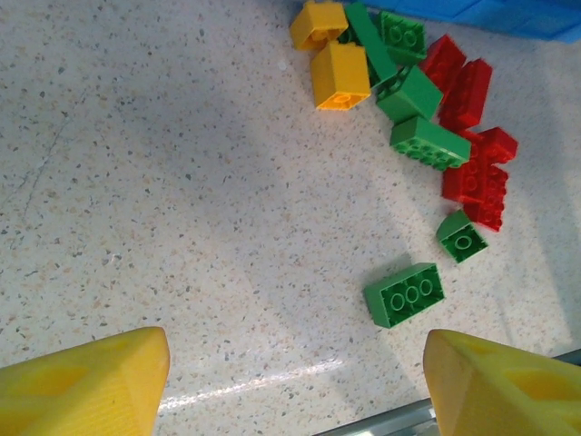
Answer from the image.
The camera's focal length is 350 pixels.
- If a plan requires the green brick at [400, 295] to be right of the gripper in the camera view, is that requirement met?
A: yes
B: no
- A
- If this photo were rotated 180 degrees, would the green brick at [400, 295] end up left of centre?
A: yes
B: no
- A
